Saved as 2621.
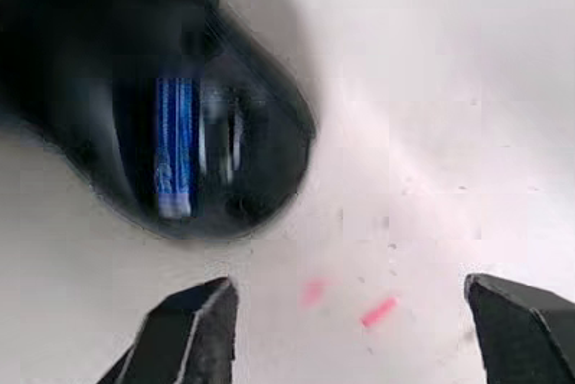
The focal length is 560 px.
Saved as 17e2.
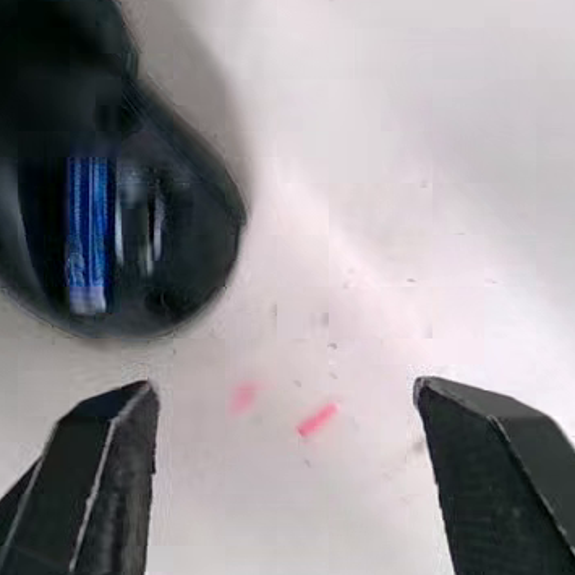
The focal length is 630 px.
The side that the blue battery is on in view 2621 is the left.
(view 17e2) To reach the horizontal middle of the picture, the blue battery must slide right.
